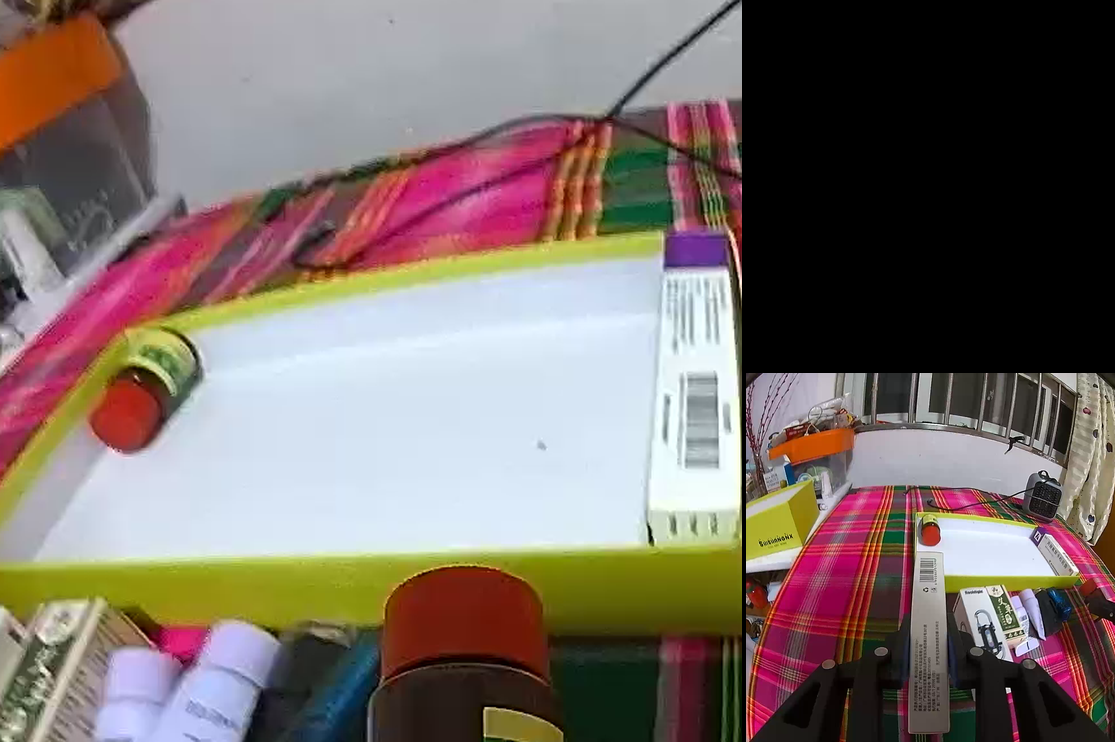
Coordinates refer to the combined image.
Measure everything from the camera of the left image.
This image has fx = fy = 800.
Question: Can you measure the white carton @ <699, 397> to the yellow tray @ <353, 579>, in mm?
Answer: That's roughly 98 mm.

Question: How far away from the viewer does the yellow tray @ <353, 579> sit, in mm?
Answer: Roughly 196 mm from the viewpoint.

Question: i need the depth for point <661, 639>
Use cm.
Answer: Point <661, 639> sits about 17.4 cm away.

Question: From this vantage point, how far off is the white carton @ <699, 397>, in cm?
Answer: The camera is 18.5 cm from the white carton @ <699, 397>.

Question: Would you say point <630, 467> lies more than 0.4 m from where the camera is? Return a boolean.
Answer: False

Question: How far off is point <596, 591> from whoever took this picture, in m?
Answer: 0.173 m from the camera.

